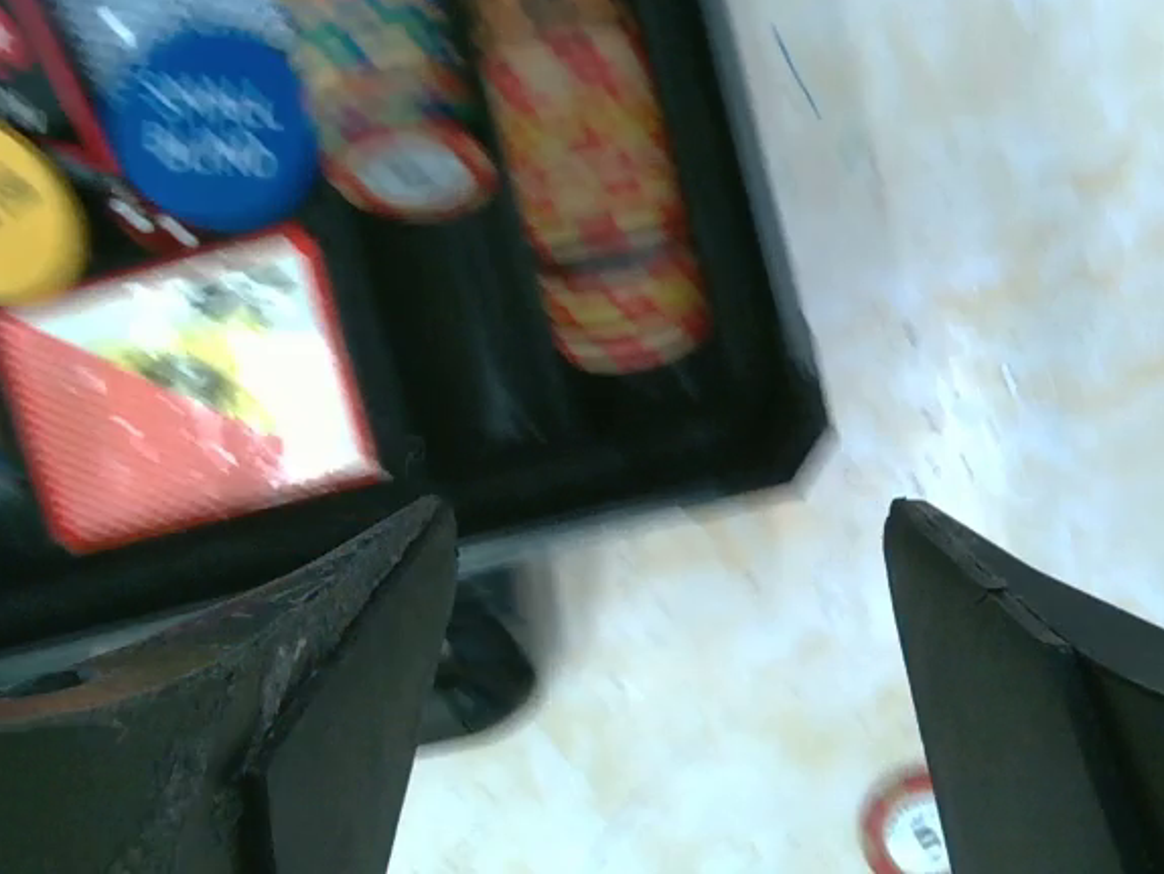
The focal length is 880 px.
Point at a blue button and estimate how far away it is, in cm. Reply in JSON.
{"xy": [211, 118], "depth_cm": 21.6}
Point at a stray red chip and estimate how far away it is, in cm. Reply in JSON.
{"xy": [909, 812], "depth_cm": 26.0}
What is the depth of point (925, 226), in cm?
24.4
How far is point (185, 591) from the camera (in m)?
0.22
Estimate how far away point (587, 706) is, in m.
0.26
